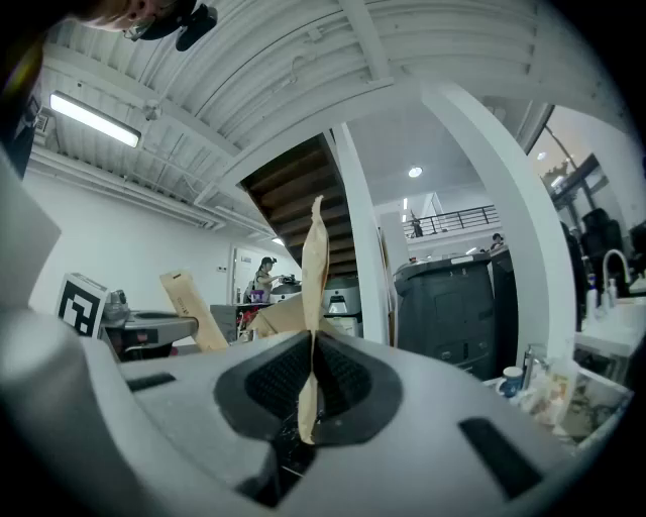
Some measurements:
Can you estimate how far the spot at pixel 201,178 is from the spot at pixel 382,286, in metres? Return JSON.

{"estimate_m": 2.48}

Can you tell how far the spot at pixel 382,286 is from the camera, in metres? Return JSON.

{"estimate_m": 0.85}

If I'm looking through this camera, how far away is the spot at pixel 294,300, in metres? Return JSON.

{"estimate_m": 1.04}

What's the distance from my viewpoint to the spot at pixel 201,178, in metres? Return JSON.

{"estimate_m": 1.66}

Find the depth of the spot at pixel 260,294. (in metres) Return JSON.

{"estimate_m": 1.71}

